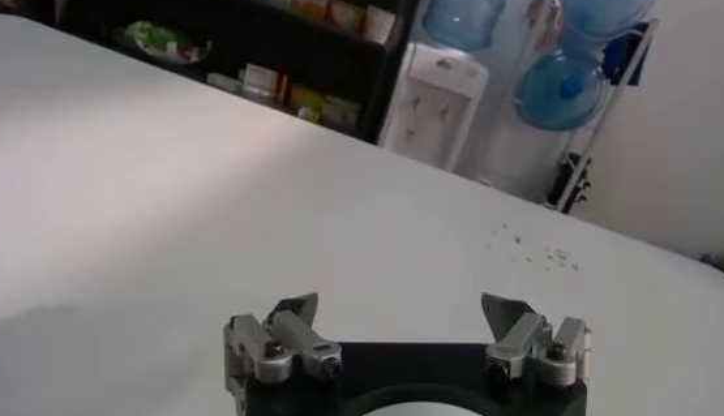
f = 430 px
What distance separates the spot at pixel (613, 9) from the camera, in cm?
122.8 centimetres
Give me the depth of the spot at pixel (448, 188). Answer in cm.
59.0 centimetres
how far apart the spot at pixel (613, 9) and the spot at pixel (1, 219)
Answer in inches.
58.7 inches
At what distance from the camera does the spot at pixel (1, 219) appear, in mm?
305 millimetres
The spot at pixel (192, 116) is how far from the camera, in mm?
561 millimetres
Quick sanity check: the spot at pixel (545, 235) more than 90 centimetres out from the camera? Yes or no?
no
